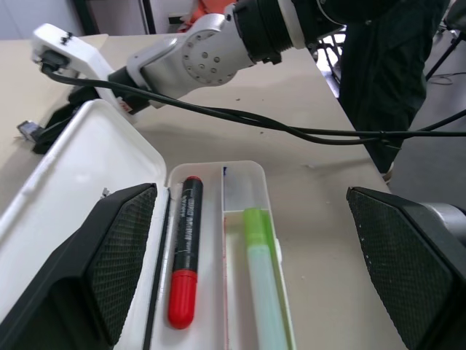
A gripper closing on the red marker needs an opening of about 1.7 centimetres.
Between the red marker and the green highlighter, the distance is 5.1 centimetres.
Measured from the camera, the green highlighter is 18.1 centimetres away.
